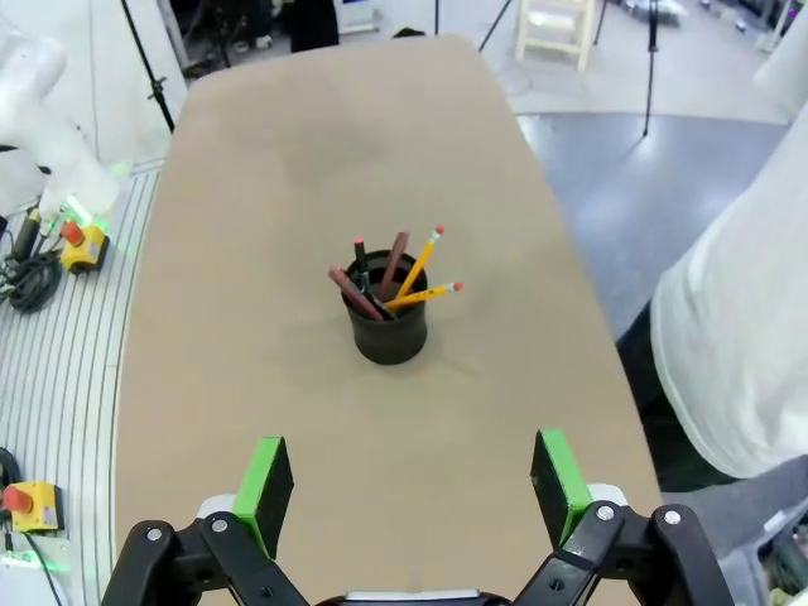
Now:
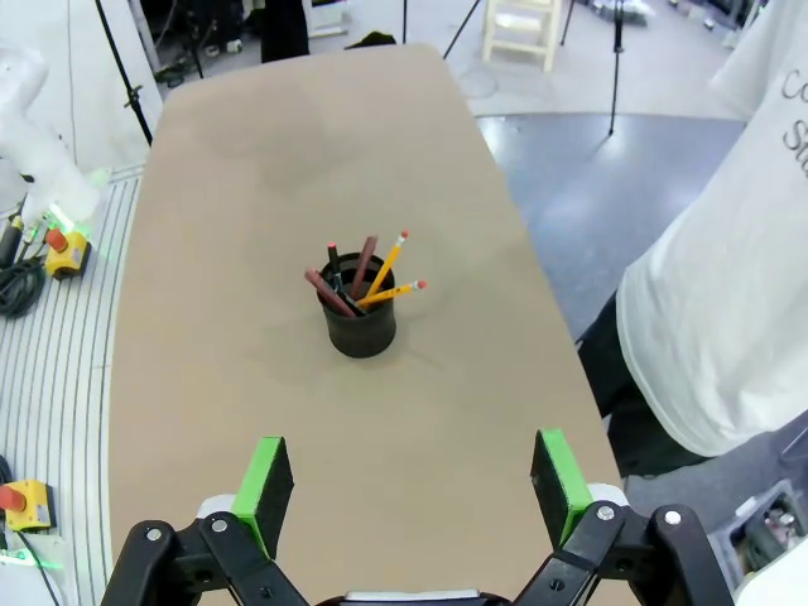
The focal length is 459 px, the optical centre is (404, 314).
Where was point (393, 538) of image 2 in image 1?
[417, 562]
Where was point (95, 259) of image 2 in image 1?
[113, 253]
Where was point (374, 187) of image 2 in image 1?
[405, 181]
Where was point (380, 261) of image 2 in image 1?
[412, 260]
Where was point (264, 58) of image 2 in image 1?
[293, 51]
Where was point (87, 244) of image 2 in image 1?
[105, 238]
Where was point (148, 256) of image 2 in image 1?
[165, 251]
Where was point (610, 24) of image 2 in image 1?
[644, 24]
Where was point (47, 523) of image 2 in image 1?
[54, 525]
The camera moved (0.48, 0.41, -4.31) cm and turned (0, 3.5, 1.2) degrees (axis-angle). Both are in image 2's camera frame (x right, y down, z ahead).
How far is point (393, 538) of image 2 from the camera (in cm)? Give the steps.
Same point in image 1: (417, 562)
Lens distortion: too large to triangulate
Depth ≈ 43.7 cm
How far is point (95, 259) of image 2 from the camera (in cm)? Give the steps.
Same point in image 1: (113, 253)
Lens distortion: too large to triangulate
Depth ≈ 79.0 cm
